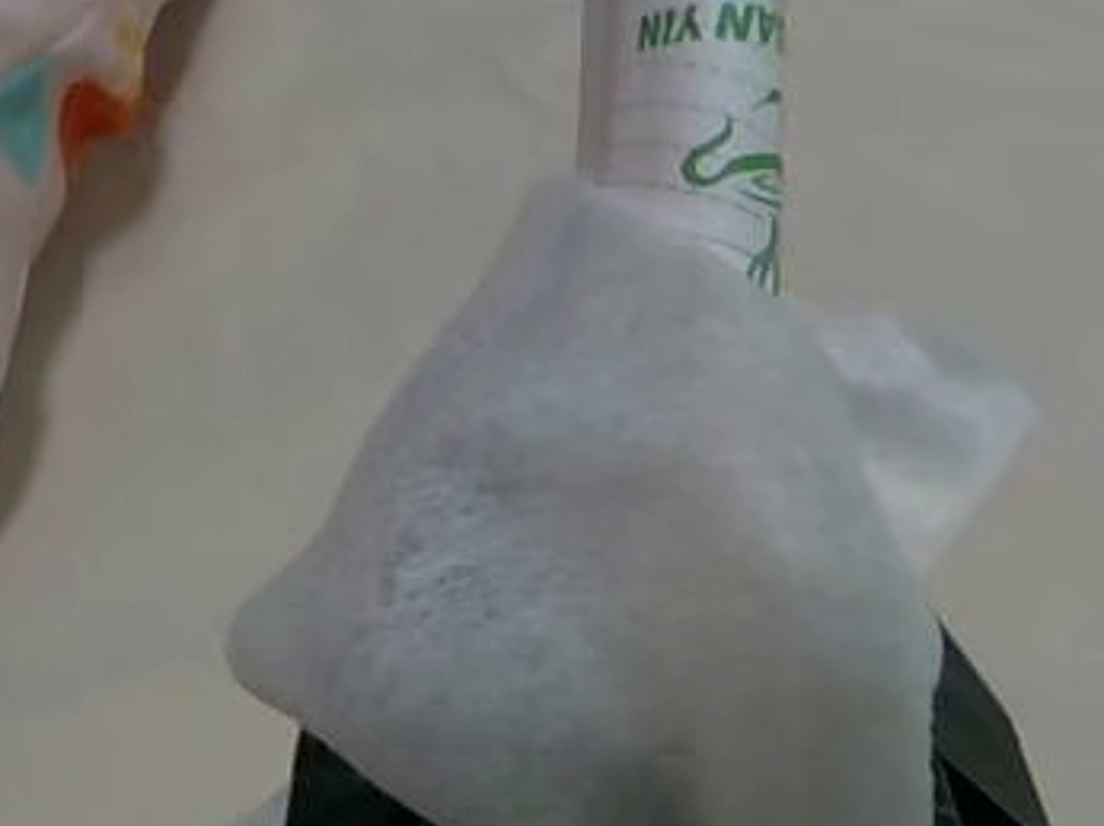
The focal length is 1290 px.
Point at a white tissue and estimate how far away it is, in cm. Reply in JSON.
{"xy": [601, 613], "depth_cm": 6.5}
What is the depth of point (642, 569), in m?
0.065
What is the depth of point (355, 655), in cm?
6.8
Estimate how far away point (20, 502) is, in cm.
33.8
